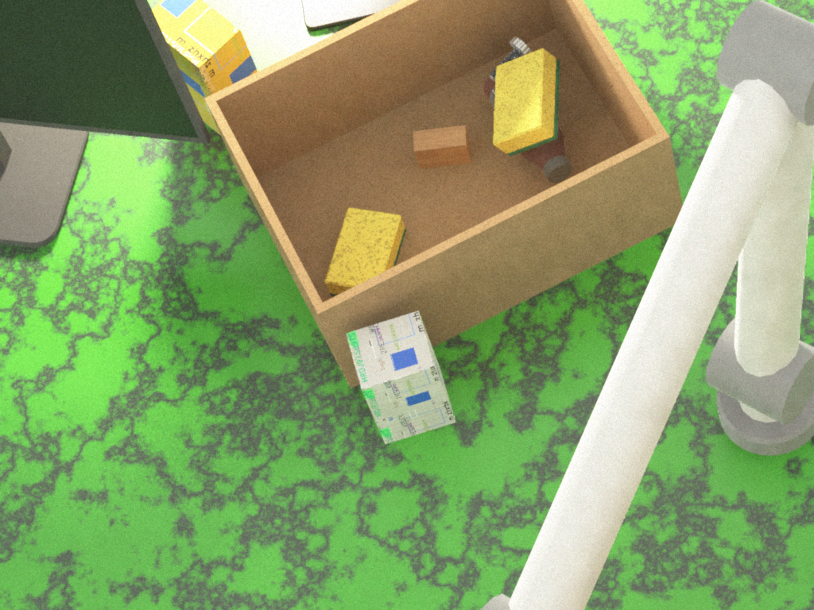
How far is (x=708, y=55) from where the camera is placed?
3.083 metres

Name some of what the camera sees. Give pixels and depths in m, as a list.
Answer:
- block [442,147]: 3.040 m
- box [401,377]: 2.815 m

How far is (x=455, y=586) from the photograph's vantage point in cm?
283.9

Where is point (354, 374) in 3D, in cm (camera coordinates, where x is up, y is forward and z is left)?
(-7.3, 294.8, 5.5)

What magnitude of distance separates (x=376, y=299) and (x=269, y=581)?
12.28 inches

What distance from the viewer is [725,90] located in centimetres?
305.8

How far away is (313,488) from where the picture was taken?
2920 mm

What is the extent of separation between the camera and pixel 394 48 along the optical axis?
303.0 centimetres

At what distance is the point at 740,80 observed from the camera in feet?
7.943

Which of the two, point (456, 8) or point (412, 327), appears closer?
point (412, 327)

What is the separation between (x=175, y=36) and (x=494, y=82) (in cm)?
35.1

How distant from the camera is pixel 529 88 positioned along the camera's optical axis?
9.785ft

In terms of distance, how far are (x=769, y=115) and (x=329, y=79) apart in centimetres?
73.9

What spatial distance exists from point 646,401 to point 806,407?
1.538 ft

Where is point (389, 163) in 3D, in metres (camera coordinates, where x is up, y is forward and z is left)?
(0.156, 3.088, 0.020)

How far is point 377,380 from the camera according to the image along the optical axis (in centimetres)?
281.7
